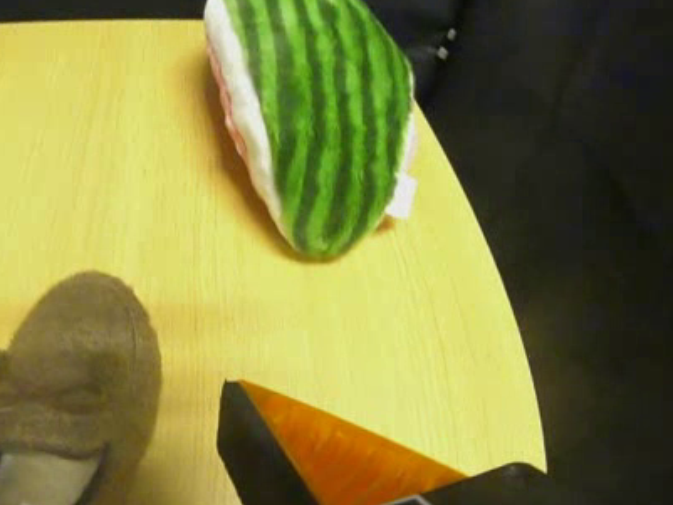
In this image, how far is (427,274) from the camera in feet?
1.232

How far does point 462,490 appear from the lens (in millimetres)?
96

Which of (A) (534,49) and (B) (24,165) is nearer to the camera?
(B) (24,165)

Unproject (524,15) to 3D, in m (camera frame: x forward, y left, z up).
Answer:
(0.753, -0.331, 0.377)

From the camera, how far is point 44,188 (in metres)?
0.361

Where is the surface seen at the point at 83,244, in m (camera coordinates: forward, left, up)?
(0.340, 0.168, 0.005)

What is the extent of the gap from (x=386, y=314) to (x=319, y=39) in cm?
20.2

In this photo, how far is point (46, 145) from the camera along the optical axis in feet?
1.283

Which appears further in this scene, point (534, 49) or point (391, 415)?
point (534, 49)

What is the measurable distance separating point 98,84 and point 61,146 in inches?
4.07

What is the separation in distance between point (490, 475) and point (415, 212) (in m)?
0.319

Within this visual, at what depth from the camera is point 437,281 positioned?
14.73 inches

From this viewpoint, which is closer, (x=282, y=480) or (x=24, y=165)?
(x=282, y=480)

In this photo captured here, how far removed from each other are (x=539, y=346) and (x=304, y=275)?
0.667 metres

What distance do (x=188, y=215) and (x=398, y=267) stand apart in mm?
152

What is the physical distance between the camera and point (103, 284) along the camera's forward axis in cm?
28.2

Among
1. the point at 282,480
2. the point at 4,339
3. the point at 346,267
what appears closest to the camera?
the point at 282,480

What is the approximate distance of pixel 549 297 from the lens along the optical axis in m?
0.849

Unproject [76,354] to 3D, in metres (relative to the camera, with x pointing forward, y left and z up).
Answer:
(0.232, 0.116, -0.058)

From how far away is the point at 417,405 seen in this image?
0.313m

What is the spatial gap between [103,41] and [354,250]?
0.381 metres

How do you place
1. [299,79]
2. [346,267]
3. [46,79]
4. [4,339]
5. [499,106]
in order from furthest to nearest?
[499,106] → [46,79] → [346,267] → [299,79] → [4,339]

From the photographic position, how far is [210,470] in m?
0.265
